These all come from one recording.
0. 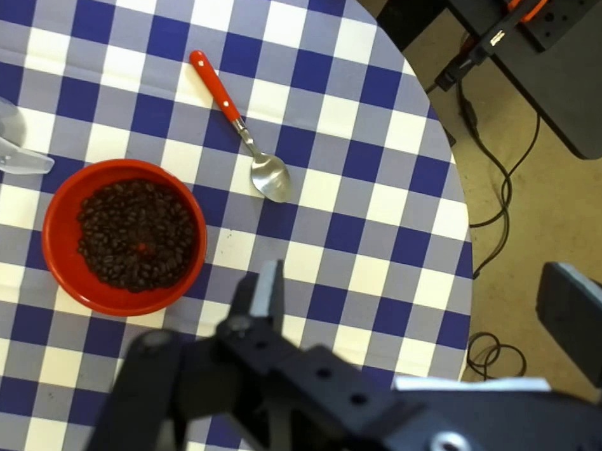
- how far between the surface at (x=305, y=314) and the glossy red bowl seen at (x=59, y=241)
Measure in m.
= 0.275
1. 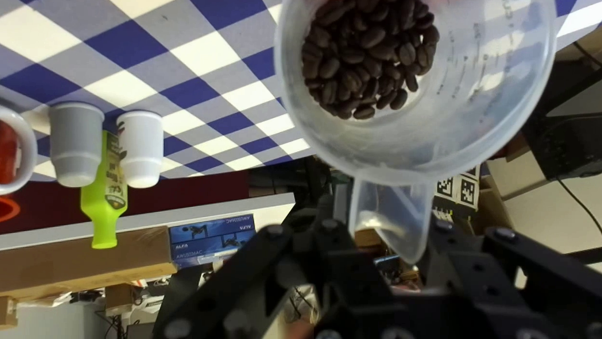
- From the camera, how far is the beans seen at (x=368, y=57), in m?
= 0.186
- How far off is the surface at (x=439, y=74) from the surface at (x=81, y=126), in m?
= 0.297
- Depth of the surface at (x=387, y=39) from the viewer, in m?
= 0.182
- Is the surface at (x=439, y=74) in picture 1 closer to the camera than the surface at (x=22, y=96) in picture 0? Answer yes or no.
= Yes.
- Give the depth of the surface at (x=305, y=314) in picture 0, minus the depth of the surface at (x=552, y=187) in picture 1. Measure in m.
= -2.241
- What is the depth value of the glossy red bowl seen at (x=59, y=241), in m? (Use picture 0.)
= 0.488
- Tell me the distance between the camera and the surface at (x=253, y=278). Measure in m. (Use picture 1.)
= 0.098
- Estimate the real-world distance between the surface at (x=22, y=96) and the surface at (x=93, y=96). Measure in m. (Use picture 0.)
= 0.074
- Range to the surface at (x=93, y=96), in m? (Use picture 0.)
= 0.520
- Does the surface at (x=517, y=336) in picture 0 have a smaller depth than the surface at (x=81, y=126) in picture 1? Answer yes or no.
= No.
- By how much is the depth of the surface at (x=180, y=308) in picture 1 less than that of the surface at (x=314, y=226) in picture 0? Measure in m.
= 0.454
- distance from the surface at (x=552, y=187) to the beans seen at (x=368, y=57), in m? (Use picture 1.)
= 3.255
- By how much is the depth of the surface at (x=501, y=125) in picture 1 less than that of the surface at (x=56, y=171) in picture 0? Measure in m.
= 0.387
